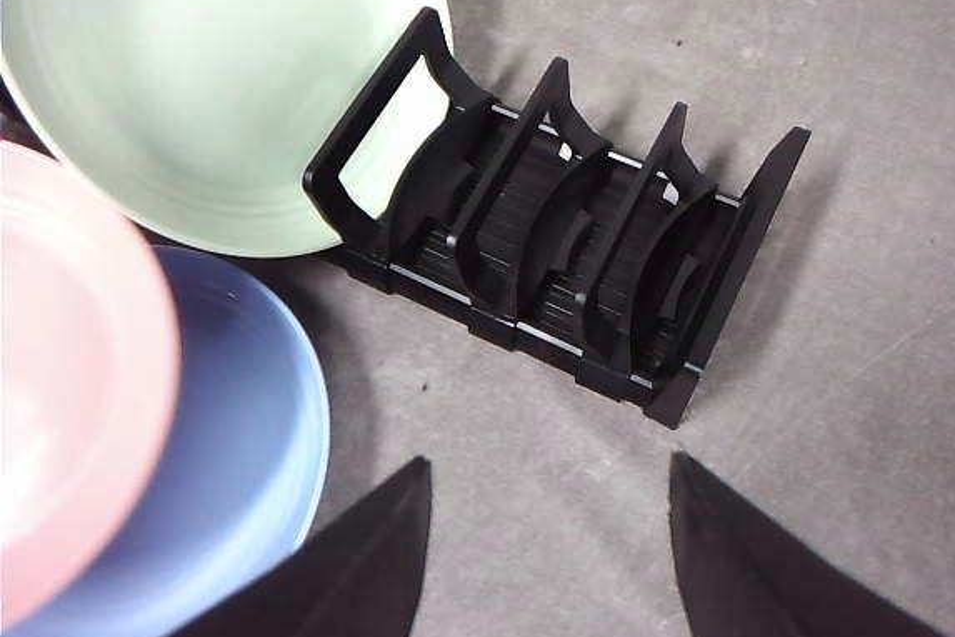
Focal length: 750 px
In the camera picture, the vertical way to aim at the leaning pale green plate located at (202, 60) is up.
The horizontal offset in the image from the tool tip to the leaning pale green plate located at (202, 60) is 15.1 centimetres left.
Measured along the approach axis, the fingertips are short of the leaning pale green plate located at (202, 60) by 24.3 centimetres.
